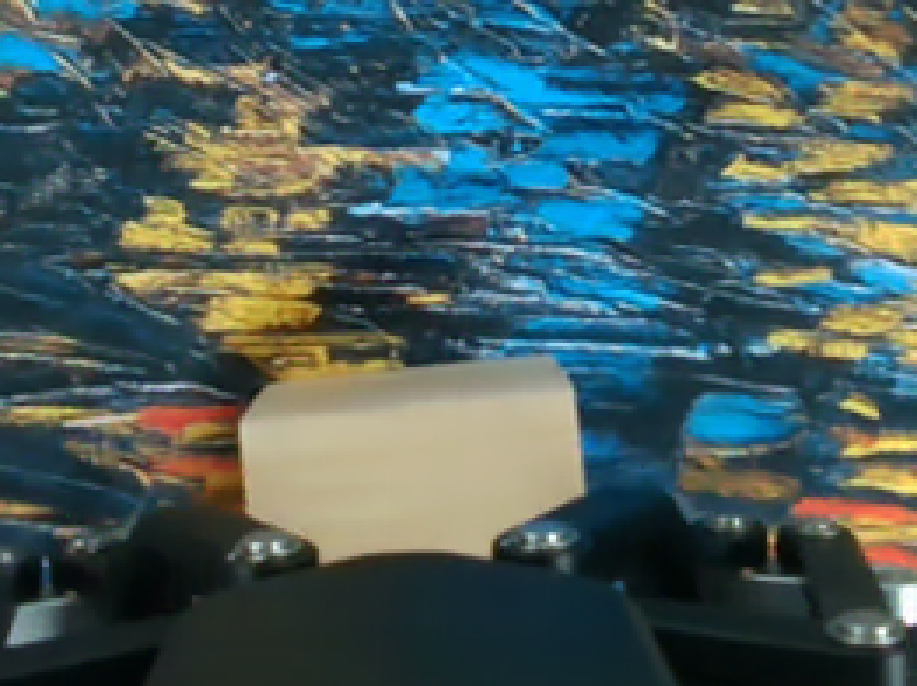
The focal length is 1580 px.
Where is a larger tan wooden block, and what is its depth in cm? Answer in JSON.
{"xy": [407, 460], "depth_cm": 28.1}
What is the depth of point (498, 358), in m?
0.34
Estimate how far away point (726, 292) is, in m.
0.33
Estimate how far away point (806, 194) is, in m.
0.34
